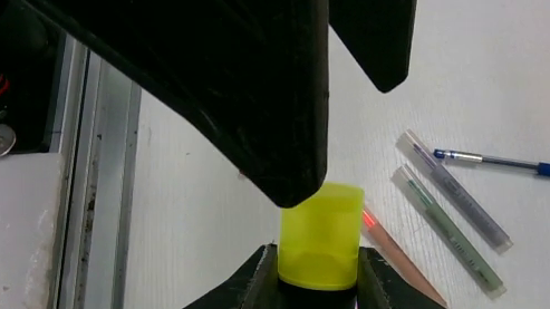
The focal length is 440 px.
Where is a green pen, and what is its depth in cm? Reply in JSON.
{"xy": [405, 180], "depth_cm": 34.5}
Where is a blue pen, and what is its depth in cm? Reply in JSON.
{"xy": [544, 169], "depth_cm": 34.5}
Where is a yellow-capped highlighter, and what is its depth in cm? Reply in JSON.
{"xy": [318, 247], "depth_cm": 13.6}
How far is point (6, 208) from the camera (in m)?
0.33
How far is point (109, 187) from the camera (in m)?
0.34
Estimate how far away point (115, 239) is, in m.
0.33
